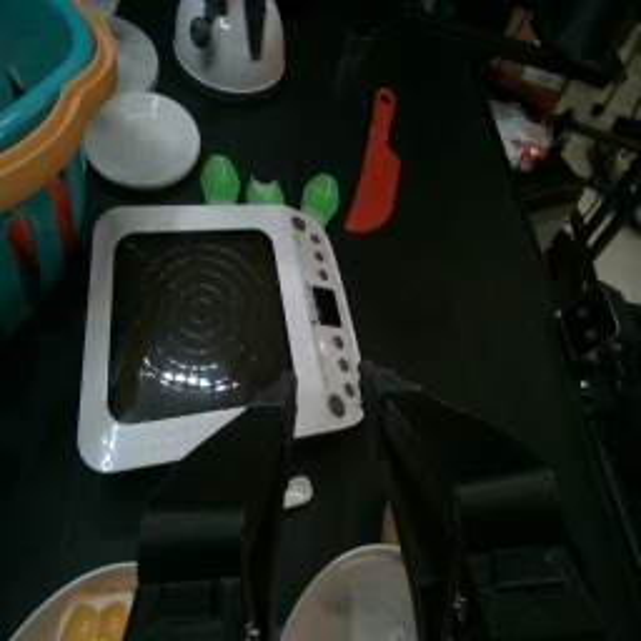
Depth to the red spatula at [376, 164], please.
about 0.386 m
